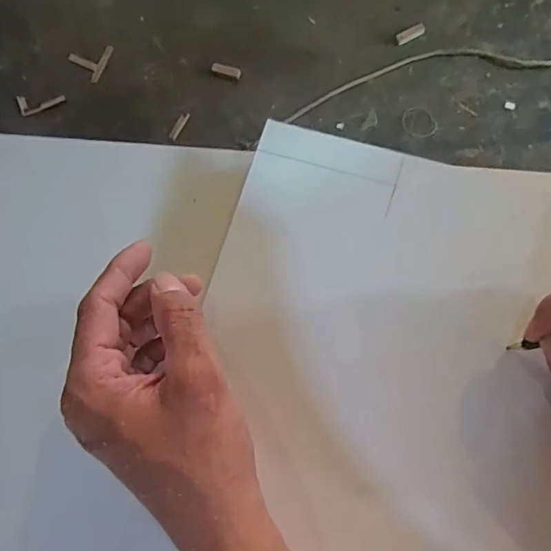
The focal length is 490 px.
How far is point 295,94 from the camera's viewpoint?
1.206 meters

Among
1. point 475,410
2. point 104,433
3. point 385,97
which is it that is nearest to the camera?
point 104,433

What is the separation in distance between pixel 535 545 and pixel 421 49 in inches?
47.24

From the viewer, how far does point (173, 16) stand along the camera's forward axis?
1.273m

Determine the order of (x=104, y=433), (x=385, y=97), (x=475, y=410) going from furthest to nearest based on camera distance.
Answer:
1. (x=385, y=97)
2. (x=475, y=410)
3. (x=104, y=433)

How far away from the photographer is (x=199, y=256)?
30.6cm

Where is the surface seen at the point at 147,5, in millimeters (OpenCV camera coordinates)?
(-327, -688, 1266)

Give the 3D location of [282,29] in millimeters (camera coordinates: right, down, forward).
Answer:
(17, -618, 1247)

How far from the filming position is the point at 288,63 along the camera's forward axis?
1222 millimetres

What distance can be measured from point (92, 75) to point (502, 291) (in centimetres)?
125.8

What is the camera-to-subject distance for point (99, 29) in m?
1.256

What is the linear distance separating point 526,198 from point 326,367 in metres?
0.140

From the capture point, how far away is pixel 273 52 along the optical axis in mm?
1232

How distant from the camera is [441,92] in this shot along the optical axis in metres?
1.147

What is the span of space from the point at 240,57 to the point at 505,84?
0.641 meters

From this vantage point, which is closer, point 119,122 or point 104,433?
point 104,433

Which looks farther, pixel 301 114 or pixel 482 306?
pixel 301 114

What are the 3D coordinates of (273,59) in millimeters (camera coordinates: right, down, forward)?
(-6, -535, 1227)

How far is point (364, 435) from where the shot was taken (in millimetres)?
259

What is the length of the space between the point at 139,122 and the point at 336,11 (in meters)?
0.563

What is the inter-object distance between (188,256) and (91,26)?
47.51 inches

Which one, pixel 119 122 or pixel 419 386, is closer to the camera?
pixel 419 386

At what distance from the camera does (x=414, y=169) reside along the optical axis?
27.8cm
